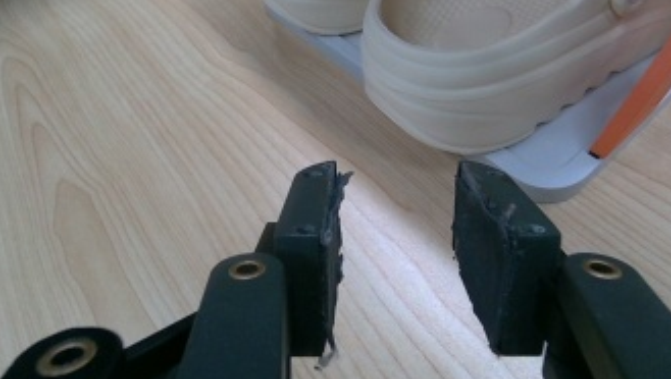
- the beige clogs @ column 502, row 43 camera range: 15 cm.
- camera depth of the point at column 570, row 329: 7 cm.
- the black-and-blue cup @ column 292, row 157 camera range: Not in frame.
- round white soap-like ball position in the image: Not found.
